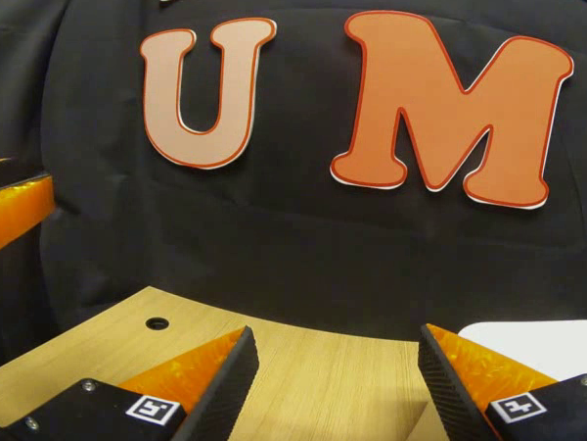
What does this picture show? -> It shows gripper fingers with orange parts over a light wooden surface, in front of a black backdrop with large letters on it.
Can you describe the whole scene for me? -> A black cloth-like backdrop fills most of the view, with a pale letter U and an orange letter M on it. Below is a light wood surface with a small dark round hole and something white at the right. Two black and orange gripper fingers with small black-and-white markers reach in from the bottom, and another orange and black piece shows at the left edge.
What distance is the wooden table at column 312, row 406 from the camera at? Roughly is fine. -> 17 in
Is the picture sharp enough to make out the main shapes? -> Yes, the main shapes are clear, though the image is a little soft.
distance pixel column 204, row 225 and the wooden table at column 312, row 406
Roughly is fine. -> 17 in
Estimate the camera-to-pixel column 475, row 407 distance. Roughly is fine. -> 3 in
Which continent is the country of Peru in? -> Peru is in South America.
